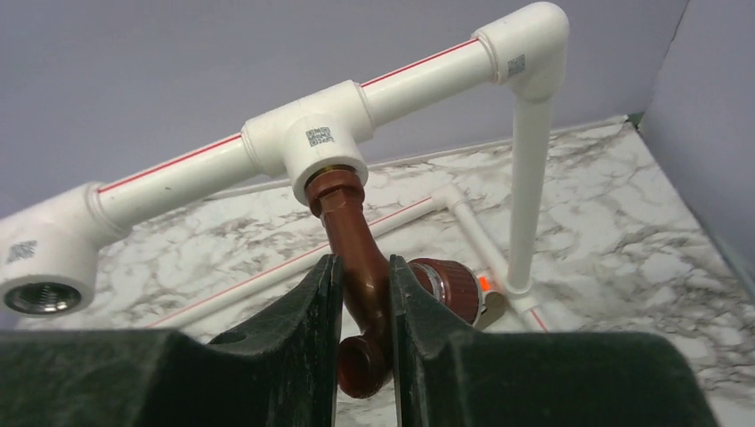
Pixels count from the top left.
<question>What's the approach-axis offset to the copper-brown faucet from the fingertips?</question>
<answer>4cm.</answer>
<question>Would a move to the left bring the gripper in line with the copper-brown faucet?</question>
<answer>Yep.</answer>
